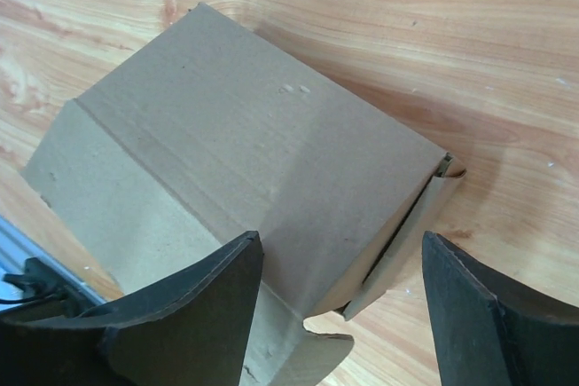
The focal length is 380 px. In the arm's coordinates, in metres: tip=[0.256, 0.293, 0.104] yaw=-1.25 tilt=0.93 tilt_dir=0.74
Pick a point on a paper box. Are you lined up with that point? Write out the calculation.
Paper box: pixel (215, 144)
Spot straight below the gripper: (325, 243)
Gap right in the image ≈ -0.057 m
Gap up in the image ≈ 0.041 m
Image right, in the arm's axes = (cos(yaw), sin(yaw)) = (cos(-1.25), sin(-1.25)) = (0.315, -0.949)
Image up, in the arm's axes = (-sin(yaw), cos(yaw)) = (0.949, 0.315)
Move = gap right * image right + gap up * image up = -0.057 * (0.315, -0.949) + 0.041 * (0.949, 0.315) = (0.021, 0.067) m
Goal = tip + move = (0.256, 0.293) + (0.021, 0.067) = (0.277, 0.360) m
Length of the move = sqrt(0.021^2 + 0.067^2) = 0.070 m
Lined up (within 0.02 m)? 0.070 >= 0.02, so no
